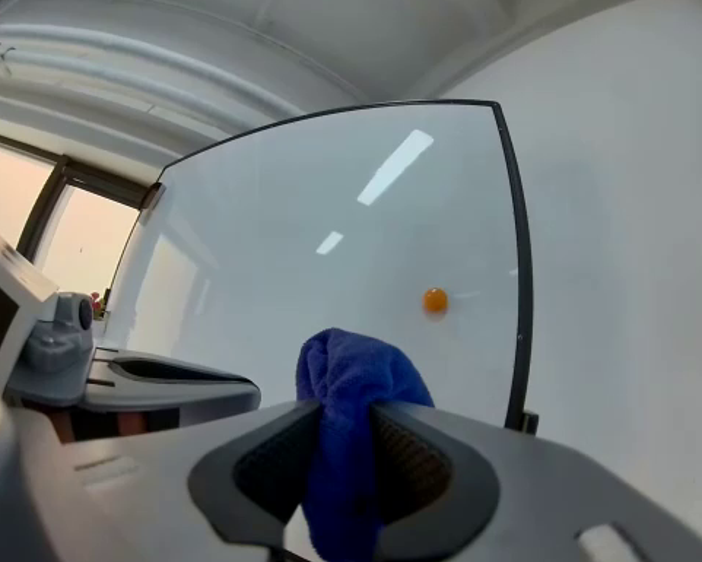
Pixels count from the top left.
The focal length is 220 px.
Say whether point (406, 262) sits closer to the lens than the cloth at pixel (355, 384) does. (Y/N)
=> N
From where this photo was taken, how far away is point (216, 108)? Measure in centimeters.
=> About 75.1 cm
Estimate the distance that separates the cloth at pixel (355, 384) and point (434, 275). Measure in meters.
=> About 0.226 m
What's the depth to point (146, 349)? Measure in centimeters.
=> About 40.6 cm
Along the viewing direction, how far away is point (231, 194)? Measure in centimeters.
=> About 47.3 cm
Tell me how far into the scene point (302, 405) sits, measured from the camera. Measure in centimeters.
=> About 9.8 cm
